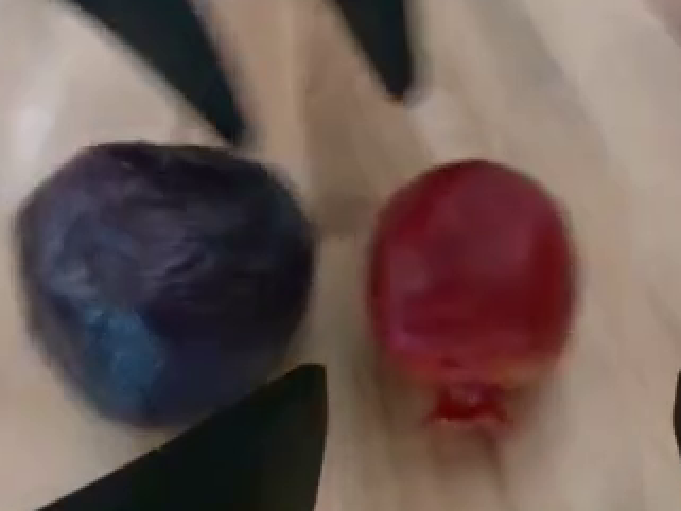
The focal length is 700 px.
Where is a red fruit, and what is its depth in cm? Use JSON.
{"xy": [472, 251], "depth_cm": 12.6}
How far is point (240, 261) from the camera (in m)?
0.127
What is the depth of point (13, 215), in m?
0.206
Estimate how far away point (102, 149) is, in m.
0.133
